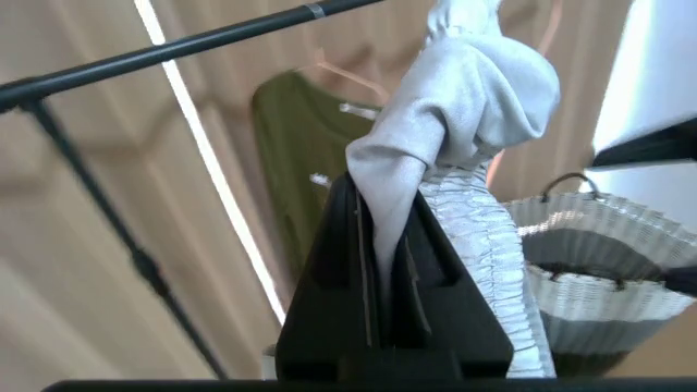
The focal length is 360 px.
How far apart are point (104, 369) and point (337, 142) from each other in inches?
30.98

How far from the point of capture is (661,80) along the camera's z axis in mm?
1239

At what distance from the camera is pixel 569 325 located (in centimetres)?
92.4

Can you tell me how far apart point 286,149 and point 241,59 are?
0.636ft

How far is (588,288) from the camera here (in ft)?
2.776

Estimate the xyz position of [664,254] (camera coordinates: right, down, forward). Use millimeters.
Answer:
(870, 162, 970)

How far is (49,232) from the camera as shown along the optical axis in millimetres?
682

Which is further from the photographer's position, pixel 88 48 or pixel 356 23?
pixel 356 23

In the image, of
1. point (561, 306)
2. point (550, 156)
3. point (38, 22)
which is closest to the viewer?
point (38, 22)

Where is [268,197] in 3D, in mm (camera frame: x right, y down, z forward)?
(-182, 6, 860)

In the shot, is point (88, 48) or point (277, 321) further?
point (277, 321)

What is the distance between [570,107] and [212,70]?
123.3 cm

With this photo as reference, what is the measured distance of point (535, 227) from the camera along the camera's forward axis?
1142 mm

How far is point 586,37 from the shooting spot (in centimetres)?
114.7

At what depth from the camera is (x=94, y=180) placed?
50.3 centimetres

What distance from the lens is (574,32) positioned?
1.108 metres

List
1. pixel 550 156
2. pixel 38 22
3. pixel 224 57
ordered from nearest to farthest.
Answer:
1. pixel 38 22
2. pixel 224 57
3. pixel 550 156

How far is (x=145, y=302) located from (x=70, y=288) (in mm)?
182

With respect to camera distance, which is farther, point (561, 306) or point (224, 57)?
point (561, 306)

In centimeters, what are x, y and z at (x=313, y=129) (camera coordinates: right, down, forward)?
(-5.7, -12.0, 65.7)

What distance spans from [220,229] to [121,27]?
432 mm

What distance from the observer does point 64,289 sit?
727 mm

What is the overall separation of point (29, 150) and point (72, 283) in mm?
283
